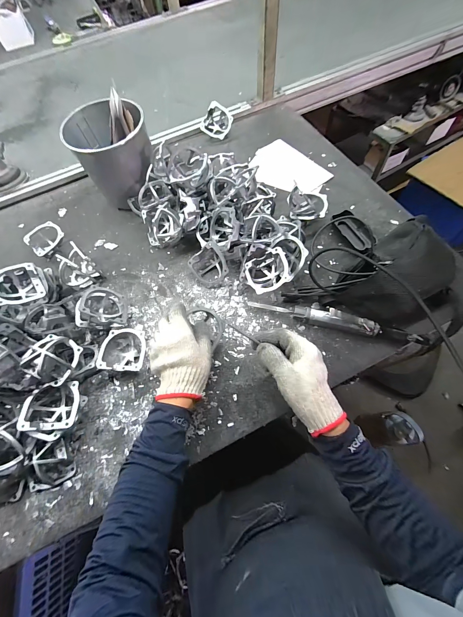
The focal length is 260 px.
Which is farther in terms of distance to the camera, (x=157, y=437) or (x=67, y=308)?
(x=67, y=308)

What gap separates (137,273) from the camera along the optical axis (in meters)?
0.60

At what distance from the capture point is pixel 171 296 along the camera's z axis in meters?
0.57

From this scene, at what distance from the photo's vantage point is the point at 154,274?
59.5 cm

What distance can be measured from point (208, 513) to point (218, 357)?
29.1 centimetres

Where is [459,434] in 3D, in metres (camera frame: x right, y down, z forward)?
(0.972, 0.537, 1.102)

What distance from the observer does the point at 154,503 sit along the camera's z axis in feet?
1.06

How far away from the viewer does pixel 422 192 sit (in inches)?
59.44

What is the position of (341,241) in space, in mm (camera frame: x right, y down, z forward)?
(250, -153, 588)

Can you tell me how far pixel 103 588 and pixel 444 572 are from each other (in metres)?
0.36

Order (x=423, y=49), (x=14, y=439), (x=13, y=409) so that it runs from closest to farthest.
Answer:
1. (x=14, y=439)
2. (x=13, y=409)
3. (x=423, y=49)

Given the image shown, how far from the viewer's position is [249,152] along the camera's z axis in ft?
2.44

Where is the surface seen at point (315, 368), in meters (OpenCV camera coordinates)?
(0.114, 0.082, 0.352)

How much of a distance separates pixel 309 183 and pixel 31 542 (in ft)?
2.99

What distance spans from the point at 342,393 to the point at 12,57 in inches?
86.23

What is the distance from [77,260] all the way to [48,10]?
1.70 m

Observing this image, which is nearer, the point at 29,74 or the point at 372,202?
the point at 372,202

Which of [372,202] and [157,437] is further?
[372,202]

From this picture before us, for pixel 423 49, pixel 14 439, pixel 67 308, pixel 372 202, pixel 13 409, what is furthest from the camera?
pixel 423 49

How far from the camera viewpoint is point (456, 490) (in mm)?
1075

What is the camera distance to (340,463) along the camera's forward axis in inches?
13.30

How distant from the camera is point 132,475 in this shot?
0.34 meters

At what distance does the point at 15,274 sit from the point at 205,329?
39.7 cm
